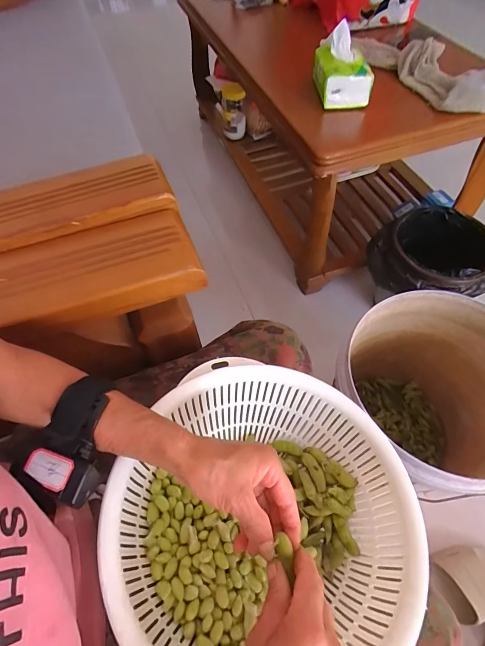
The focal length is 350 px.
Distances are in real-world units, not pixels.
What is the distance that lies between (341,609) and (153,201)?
47.2 cm

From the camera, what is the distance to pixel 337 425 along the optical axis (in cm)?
38.2

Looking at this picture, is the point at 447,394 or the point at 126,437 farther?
the point at 447,394

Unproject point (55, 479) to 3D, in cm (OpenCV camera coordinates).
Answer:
(-14.5, 12.2, 26.8)

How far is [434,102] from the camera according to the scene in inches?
28.12

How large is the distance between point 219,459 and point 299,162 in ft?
3.85

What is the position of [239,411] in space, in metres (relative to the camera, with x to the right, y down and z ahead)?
(-0.003, 0.104, 0.409)

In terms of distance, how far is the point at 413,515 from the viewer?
30.9 cm

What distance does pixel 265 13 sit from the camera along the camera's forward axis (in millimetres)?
1095

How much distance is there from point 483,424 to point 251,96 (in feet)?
3.77

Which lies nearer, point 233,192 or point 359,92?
point 359,92

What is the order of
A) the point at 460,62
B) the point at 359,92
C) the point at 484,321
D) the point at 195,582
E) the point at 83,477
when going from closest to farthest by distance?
1. the point at 83,477
2. the point at 195,582
3. the point at 484,321
4. the point at 359,92
5. the point at 460,62

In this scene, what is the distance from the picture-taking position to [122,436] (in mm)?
278

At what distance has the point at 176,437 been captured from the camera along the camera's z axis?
0.898 feet

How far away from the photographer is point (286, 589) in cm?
25.1

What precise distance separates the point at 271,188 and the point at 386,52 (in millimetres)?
452

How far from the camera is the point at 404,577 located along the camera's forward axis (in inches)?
11.23

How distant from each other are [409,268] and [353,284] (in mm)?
245

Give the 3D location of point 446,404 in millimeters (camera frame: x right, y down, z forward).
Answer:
(433, 174, 733)

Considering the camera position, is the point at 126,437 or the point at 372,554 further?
the point at 372,554

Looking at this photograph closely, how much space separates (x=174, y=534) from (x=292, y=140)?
1258 millimetres

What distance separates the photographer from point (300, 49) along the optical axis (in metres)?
1.15

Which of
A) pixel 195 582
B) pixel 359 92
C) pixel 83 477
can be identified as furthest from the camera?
pixel 359 92
